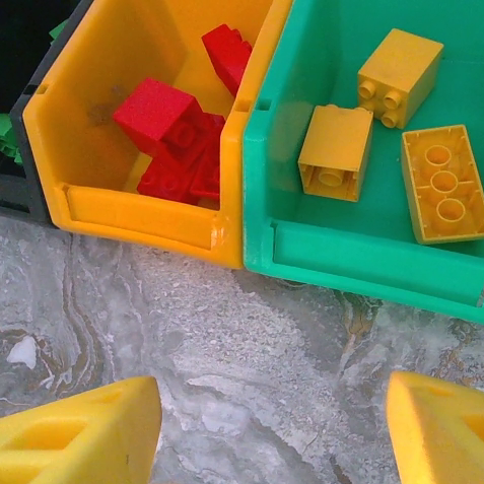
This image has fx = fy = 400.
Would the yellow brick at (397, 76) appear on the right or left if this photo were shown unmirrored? right
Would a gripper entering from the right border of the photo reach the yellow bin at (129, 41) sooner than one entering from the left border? no
